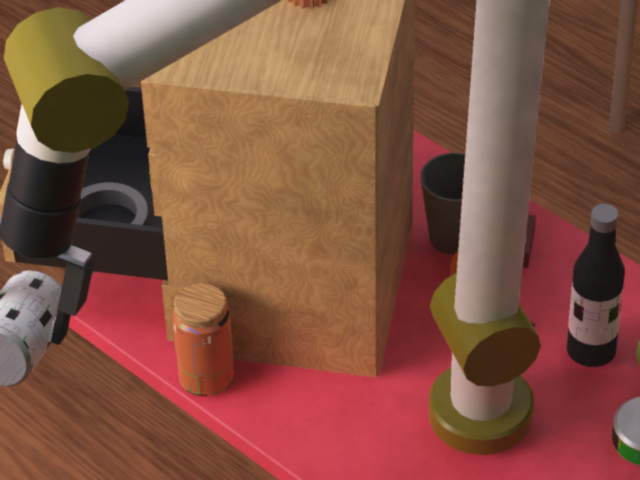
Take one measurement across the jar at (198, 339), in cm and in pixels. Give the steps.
Physical size: about 6.5 cm
Edges: (176, 342), (231, 337)
Size in pixels = sqrt((231 - 176)^2 + (342 - 337)^2) = 55 px
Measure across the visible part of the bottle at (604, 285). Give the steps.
Physical size: about 5.9 cm
Edges: (572, 283), (622, 287)
Size in pixels = sqrt((622 - 572)^2 + (287 - 283)^2) = 50 px
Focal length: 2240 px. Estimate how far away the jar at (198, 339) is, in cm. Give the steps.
Depth = focal length * physical size / size in pixels = 2240 * 6.5 / 55 = 264.7 cm
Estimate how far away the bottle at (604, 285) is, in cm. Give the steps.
Depth = focal length * physical size / size in pixels = 2240 * 5.9 / 50 = 264.3 cm
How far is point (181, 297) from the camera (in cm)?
259.8
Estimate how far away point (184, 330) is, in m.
2.588
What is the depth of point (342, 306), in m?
2.607
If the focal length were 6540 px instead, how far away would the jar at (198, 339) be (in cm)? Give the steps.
Depth = focal length * physical size / size in pixels = 6540 * 6.5 / 55 = 772.9 cm
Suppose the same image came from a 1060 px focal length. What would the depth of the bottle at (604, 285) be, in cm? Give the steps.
Depth = focal length * physical size / size in pixels = 1060 * 5.9 / 50 = 125.1 cm
